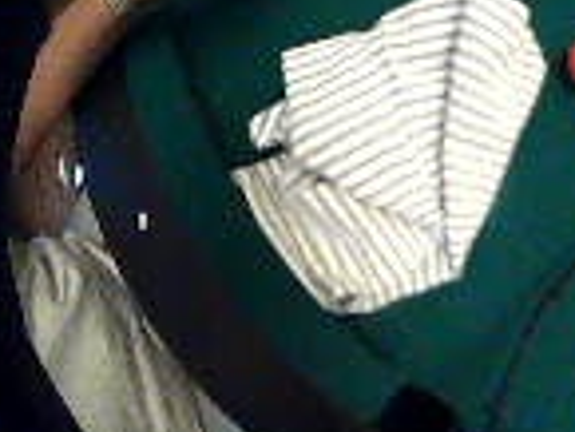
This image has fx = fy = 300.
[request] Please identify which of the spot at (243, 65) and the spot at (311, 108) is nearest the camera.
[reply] spot at (311, 108)
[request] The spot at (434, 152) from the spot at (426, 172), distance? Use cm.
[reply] 1.6
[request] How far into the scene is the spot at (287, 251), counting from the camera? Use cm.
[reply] 25.0
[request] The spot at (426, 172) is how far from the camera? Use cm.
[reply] 20.7
